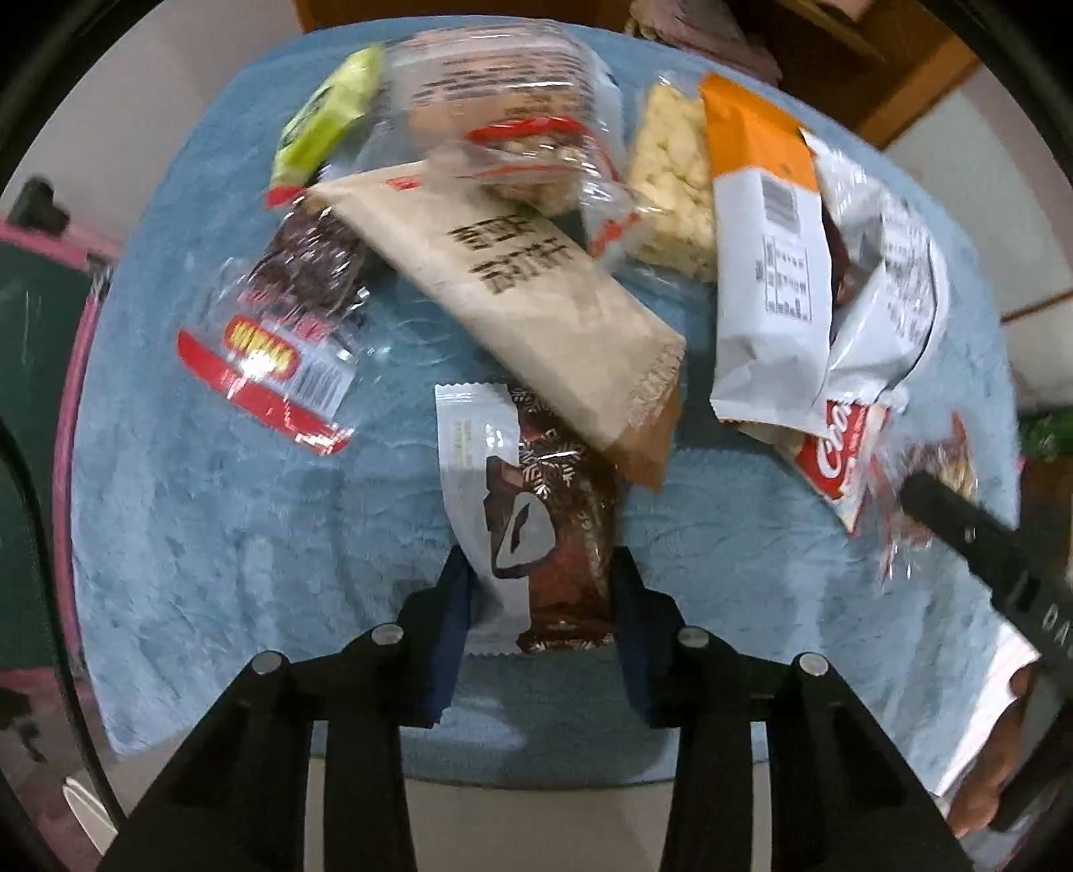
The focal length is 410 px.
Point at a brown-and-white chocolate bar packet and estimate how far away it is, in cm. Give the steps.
Location: (530, 501)
Opposite edges: (450, 521), (615, 509)
Apparent span = sqrt((615 - 450)^2 + (521 - 509)^2) = 165 px
Physical span: about 4.6 cm
Depth = focal length * physical span / apparent span = 410 * 4.6 / 165 = 11.4 cm
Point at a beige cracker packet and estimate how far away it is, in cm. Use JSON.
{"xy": [497, 264], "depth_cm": 9.4}
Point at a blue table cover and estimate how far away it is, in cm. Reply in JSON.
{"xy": [221, 543], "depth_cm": 12.0}
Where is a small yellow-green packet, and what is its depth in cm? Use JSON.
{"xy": [314, 143], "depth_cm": 10.4}
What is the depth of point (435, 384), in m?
0.132
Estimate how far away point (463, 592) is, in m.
0.102
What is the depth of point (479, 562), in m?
0.108
